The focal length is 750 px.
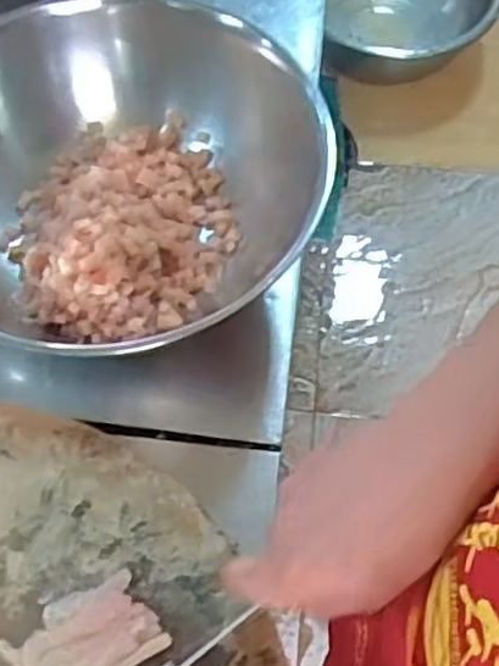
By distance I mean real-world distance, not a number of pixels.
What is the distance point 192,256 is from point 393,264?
1000 millimetres

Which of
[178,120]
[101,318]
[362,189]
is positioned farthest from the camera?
[362,189]

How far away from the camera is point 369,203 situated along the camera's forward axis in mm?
1650

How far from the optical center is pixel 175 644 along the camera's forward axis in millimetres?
461

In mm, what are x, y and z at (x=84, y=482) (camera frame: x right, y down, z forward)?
(-113, 102, 504)

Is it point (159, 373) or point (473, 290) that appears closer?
point (159, 373)

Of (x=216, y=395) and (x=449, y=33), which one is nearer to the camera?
(x=216, y=395)

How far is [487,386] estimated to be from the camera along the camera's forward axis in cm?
35.5

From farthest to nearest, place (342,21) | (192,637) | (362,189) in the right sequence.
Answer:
1. (342,21)
2. (362,189)
3. (192,637)

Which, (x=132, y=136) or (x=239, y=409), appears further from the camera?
(x=132, y=136)

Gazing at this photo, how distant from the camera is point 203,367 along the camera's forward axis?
2.079 ft

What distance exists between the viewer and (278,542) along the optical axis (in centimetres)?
37.9

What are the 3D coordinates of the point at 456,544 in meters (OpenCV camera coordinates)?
(0.099, 0.101, 0.360)

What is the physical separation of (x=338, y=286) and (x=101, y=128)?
35.85 inches

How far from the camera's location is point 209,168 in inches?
27.97

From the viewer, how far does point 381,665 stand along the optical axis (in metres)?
0.524

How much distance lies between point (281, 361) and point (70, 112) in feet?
0.938

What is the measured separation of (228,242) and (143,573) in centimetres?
30.3

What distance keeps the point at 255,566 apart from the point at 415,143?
58.53 inches

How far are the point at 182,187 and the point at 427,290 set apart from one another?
0.973m

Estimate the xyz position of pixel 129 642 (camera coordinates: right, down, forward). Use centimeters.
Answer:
(-7.4, 19.2, 45.7)

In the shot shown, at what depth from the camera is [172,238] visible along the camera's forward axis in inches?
25.29

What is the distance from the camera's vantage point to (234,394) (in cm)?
62.7
